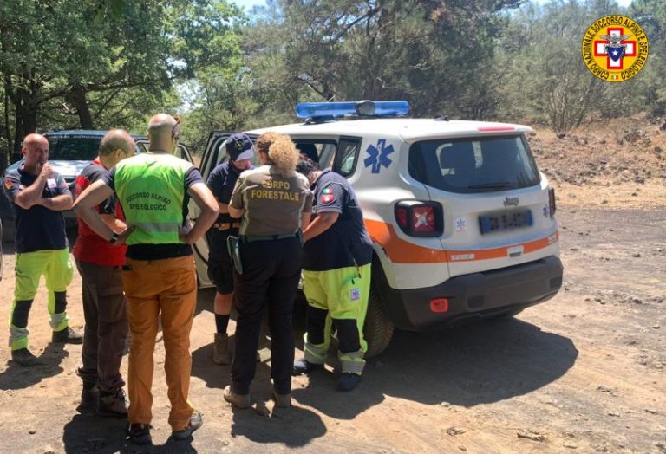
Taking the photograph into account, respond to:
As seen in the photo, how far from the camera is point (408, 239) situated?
175 inches

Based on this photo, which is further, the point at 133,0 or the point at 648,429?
the point at 133,0

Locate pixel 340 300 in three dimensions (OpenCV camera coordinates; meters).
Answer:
(0.05, 0.51, 4.49)

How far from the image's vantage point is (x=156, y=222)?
3.38 metres

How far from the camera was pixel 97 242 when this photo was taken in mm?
3902

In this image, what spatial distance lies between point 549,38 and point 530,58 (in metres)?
1.32

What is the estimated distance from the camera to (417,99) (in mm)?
28266

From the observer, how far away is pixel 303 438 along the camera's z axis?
373 cm

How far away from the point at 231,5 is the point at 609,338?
1877 centimetres

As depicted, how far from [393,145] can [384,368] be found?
1.69 metres

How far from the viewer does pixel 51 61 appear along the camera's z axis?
39.7ft

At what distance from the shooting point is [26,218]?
16.0 ft

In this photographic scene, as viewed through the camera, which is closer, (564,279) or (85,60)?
(564,279)

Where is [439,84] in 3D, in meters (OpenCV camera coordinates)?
(4.74, -6.36, 28.72)

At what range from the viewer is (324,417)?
405 centimetres

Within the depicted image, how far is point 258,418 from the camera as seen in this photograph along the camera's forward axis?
3982mm

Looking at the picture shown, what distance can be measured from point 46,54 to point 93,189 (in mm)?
10086

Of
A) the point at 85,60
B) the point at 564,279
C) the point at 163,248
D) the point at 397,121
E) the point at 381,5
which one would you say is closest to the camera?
the point at 163,248

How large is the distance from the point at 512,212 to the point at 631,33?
73.1ft

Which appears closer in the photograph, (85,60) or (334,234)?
(334,234)

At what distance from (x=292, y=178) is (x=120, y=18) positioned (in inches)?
60.6

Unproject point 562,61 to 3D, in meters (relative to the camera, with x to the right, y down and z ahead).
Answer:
(9.80, -7.06, 27.50)

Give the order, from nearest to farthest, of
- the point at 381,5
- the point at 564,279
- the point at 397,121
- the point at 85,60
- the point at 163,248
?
the point at 163,248
the point at 397,121
the point at 564,279
the point at 85,60
the point at 381,5
